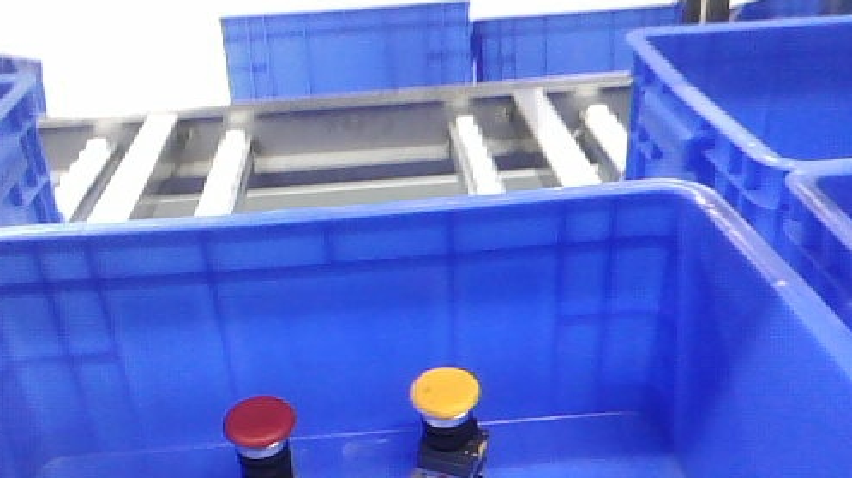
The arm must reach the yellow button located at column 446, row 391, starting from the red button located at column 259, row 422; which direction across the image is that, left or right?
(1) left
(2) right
(2) right

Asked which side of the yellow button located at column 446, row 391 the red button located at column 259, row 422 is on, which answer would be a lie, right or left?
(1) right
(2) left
(1) right

